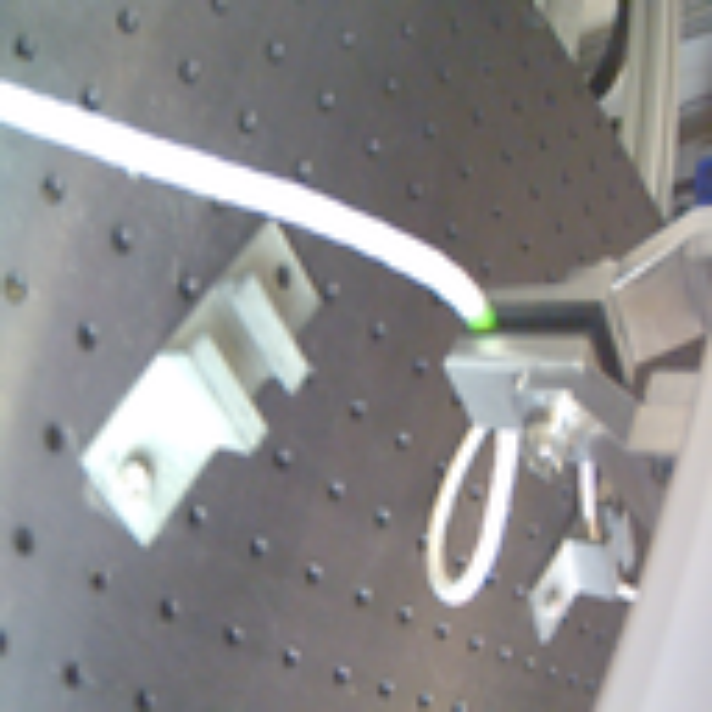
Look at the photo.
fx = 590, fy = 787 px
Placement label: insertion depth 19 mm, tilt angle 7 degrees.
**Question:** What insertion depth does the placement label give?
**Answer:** The label gives an insertion depth of 19 mm.

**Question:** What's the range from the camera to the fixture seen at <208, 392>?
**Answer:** ~161 millimetres.

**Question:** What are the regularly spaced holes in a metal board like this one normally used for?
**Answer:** Bolting down parts

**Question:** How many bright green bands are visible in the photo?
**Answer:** One

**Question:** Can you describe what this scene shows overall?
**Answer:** A dark metal surface covered with a grid of holes has several metal brackets on it. A thick white cable runs across the view into a gripper-like metal part on the right, and a thin white loop hangs below that part. The image is somewhat blurry, with more equipment at the upper right.

